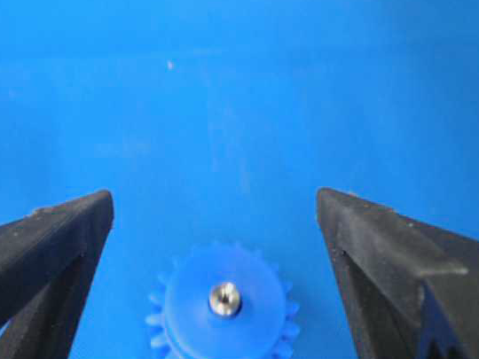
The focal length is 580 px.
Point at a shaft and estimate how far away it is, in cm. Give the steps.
Pixel: (223, 298)
Edge pixels: (217, 285), (232, 315)
Size in the image = √((232 - 217)² + (315 - 285)²) = 34 px
True size ≈ 1.3 cm
Depth = focal length × true size / size in the image = 580 × 1.3 / 34 = 22.2 cm
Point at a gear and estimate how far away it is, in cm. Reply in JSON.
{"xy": [203, 331], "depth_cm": 22.0}
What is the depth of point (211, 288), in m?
0.229
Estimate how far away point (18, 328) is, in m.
0.115
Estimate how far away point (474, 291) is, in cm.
8.2
